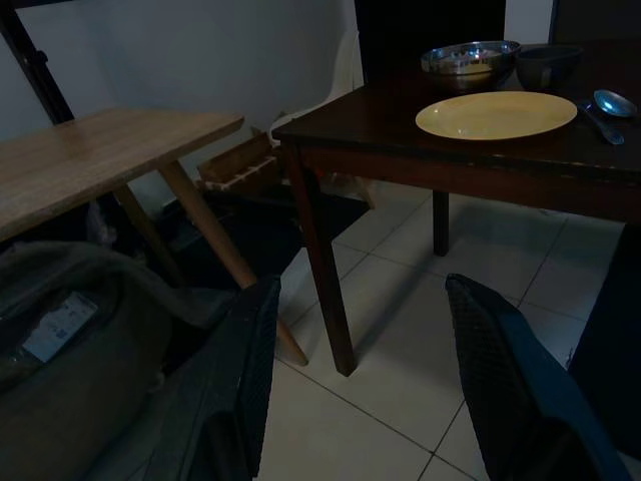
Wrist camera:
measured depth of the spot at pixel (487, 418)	8.3 centimeters
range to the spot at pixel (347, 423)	94.2 centimeters
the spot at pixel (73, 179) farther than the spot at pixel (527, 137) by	15.6 centimeters
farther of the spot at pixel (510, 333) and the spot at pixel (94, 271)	The spot at pixel (94, 271)
